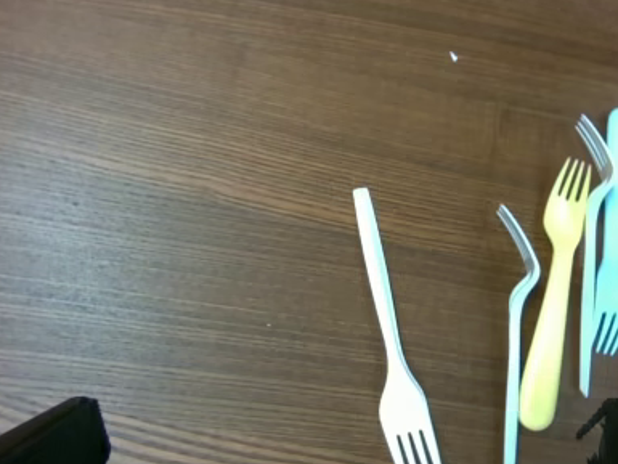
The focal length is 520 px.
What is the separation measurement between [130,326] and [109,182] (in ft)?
0.266

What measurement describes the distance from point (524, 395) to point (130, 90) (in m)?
0.283

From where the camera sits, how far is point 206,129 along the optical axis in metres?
0.310

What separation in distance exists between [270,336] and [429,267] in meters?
0.098

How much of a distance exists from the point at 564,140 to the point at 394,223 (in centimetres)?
12.7

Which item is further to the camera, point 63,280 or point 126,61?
point 126,61

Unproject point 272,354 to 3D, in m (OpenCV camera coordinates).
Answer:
(-0.019, 0.066, 0.282)

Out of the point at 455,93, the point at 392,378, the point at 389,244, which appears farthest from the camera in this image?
the point at 455,93

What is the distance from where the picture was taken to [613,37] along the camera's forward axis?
34.1 centimetres

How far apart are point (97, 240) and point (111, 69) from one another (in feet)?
0.335

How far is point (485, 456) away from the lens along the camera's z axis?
274 millimetres

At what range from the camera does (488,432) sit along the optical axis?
0.908 feet

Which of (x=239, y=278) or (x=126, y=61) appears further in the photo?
(x=126, y=61)

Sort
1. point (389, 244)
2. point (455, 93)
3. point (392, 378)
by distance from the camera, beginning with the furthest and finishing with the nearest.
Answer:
point (455, 93), point (389, 244), point (392, 378)

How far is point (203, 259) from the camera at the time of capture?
29.2 cm

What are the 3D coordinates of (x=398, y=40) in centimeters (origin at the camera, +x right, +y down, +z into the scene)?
(5.8, -12.2, 33.1)

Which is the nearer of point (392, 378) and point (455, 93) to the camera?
point (392, 378)

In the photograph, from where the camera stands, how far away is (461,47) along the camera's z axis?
1.091ft

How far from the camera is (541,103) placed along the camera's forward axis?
326 millimetres

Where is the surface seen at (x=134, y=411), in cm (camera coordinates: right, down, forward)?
(-8.8, 9.2, 27.2)

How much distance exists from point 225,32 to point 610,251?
0.885ft

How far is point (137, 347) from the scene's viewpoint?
0.280 meters

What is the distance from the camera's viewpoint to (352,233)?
0.299 metres
